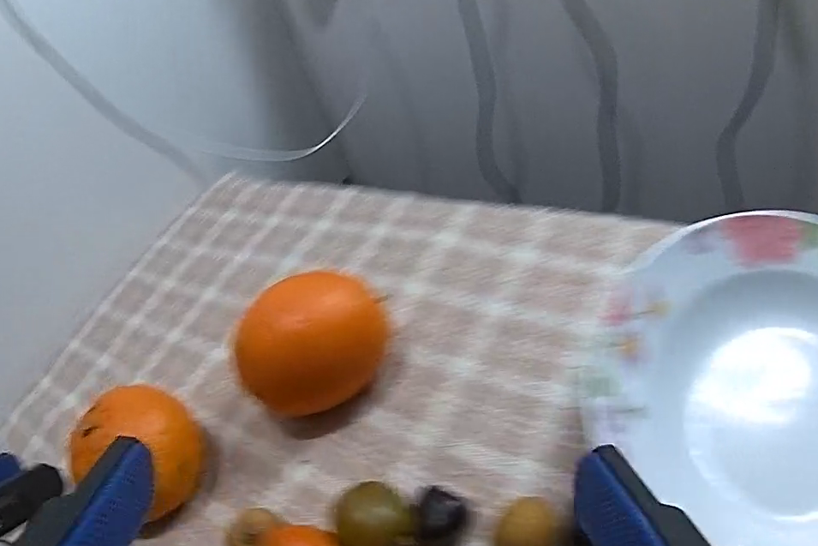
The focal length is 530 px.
How far into the scene is the flowered plate located at 771,366, counting from the camera (centimetres)? Return JSON.
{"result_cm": 17.1}
Determine whether the large orange located at 313,335 is wider than 4 cm. Return JSON.
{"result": true}
